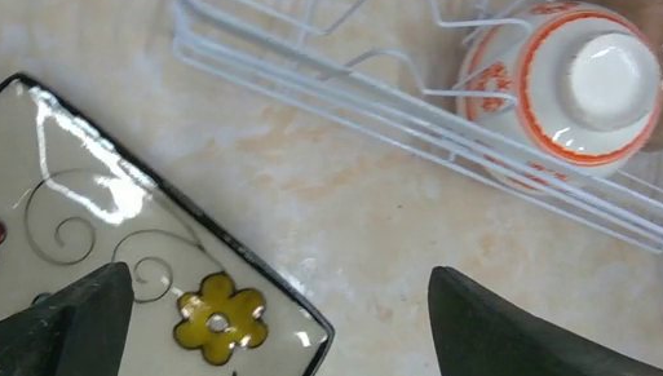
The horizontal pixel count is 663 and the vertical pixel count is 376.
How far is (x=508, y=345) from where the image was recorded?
0.100 m

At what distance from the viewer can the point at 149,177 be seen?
26.7cm

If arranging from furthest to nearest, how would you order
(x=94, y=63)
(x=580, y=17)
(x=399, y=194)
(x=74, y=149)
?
(x=399, y=194) > (x=580, y=17) > (x=94, y=63) > (x=74, y=149)

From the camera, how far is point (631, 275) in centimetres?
43.3

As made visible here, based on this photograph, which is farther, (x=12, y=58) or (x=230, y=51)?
(x=230, y=51)

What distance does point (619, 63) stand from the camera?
0.293 metres

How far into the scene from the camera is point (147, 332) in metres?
0.269

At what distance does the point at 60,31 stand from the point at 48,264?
118mm

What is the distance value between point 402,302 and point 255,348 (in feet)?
0.335

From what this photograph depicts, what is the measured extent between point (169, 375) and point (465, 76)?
0.232m

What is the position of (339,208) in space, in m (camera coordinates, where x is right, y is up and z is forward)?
(0.004, -0.012, 0.334)

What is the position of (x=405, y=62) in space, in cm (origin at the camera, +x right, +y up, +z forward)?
(4.5, 7.8, 36.0)

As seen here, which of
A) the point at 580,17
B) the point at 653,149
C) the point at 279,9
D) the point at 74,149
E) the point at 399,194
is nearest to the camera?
the point at 74,149

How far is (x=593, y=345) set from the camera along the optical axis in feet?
0.314

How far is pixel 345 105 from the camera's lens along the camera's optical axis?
0.340 metres

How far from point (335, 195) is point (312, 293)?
5.9 centimetres

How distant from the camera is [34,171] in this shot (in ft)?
0.819

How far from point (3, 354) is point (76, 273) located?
193mm

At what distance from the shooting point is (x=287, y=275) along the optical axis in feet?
1.034

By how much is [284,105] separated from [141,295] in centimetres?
13.4

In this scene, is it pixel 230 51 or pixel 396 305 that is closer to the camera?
pixel 230 51

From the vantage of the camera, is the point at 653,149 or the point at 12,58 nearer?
the point at 12,58

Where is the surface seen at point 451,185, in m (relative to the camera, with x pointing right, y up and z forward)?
(0.076, 0.001, 0.370)
